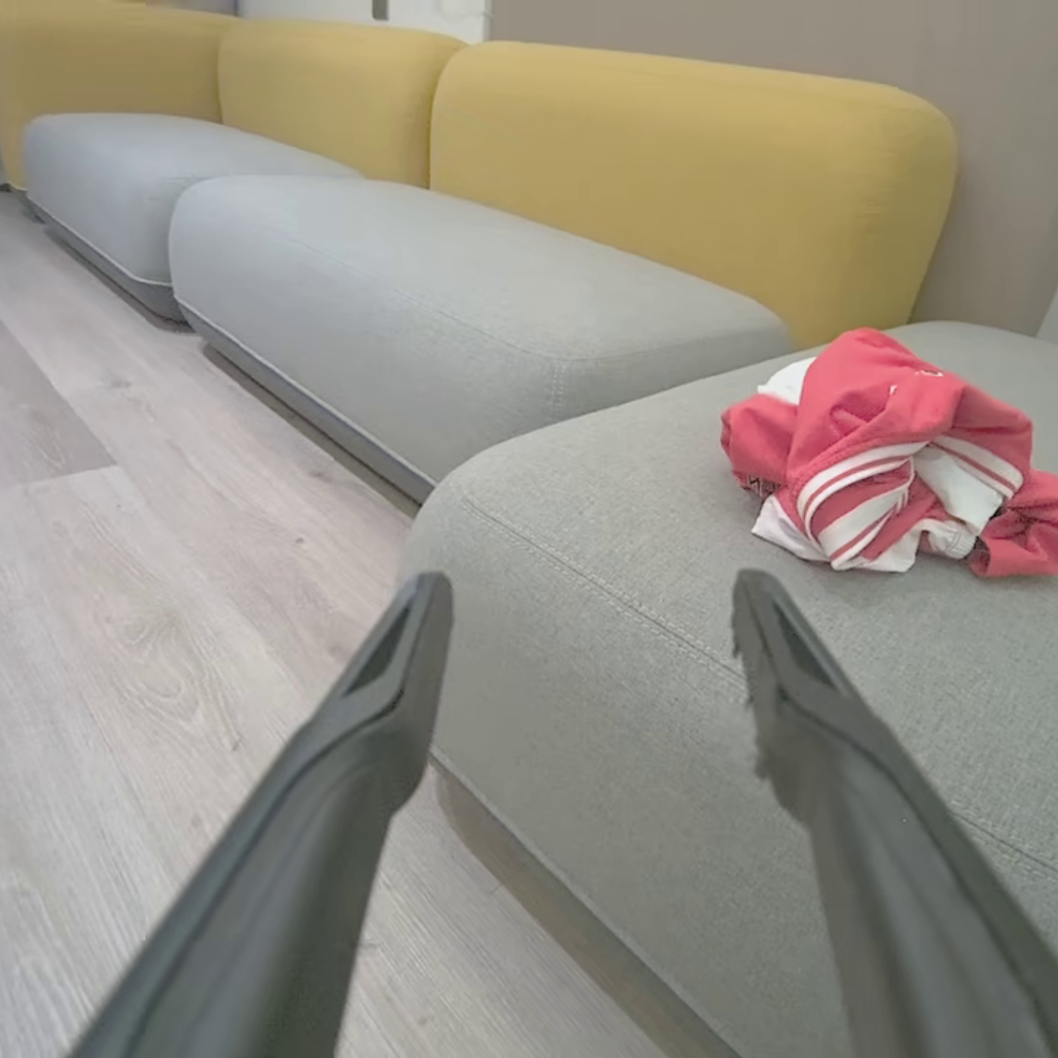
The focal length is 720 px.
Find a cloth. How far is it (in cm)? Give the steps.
Pixel: (880, 453)
Endpoints: (722, 444), (1030, 456)
Span in the image = √((1030 - 722)² + (456 - 444)²) = 308 px
Real span ≈ 18.8 cm
Depth = focal length × real span / span in the image = 720 × 18.8 / 308 = 43.9 cm
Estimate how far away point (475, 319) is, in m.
0.883
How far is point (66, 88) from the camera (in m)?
2.071
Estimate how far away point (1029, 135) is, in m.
1.145
